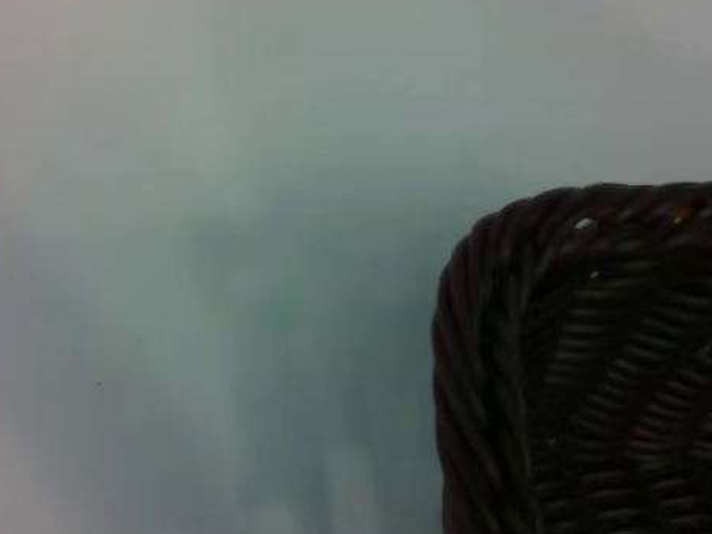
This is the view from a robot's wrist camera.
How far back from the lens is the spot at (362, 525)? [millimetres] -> The spot at (362, 525) sits about 274 mm away.
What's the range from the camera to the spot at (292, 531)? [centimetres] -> Depth: 26.9 cm.
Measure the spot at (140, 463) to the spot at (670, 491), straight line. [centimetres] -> 15.6 cm or so.
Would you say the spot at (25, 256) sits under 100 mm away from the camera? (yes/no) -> no
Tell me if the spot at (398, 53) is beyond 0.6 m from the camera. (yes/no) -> no
